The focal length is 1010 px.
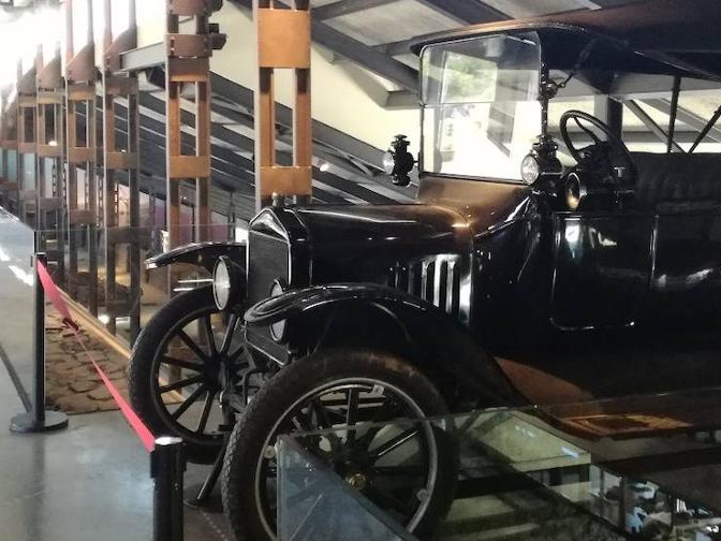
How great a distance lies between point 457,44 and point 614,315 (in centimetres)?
124

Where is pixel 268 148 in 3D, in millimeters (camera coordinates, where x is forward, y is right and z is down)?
(5825, -530, -704)

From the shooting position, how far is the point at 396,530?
1.62 meters

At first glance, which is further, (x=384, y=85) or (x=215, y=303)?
(x=384, y=85)

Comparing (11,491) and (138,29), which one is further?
(138,29)

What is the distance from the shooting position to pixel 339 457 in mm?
2264

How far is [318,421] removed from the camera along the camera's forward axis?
3304 mm

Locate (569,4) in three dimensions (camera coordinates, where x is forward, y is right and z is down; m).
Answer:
(5.98, 1.24, -1.57)

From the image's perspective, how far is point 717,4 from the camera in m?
3.76

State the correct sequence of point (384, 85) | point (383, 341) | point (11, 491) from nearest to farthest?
point (383, 341)
point (11, 491)
point (384, 85)

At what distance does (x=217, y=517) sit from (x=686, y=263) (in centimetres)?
202

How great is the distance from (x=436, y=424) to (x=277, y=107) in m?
6.52

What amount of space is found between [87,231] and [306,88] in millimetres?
1764

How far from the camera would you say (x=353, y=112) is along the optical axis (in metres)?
8.93

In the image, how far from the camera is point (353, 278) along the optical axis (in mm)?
3627

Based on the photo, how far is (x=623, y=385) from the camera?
3821mm

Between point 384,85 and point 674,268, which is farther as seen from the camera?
point 384,85

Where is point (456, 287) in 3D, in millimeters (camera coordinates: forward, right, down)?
(3725, 352, 60)

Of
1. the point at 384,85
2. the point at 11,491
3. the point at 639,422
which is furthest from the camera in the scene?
the point at 384,85

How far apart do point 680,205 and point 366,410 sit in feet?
4.77

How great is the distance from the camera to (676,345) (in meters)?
3.98

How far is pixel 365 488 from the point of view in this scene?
2726mm

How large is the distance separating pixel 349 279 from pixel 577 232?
2.78 feet
